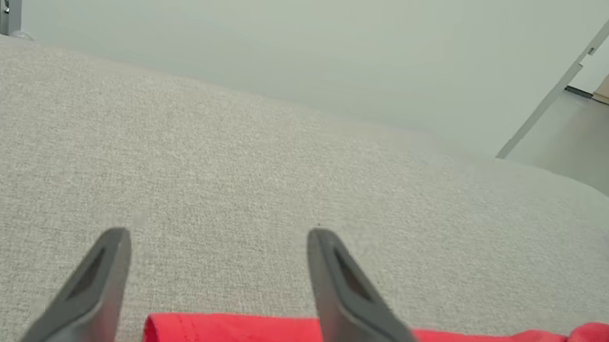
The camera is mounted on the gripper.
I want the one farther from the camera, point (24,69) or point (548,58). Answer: point (548,58)
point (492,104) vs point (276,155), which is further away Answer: point (492,104)
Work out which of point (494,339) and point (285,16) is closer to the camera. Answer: point (494,339)
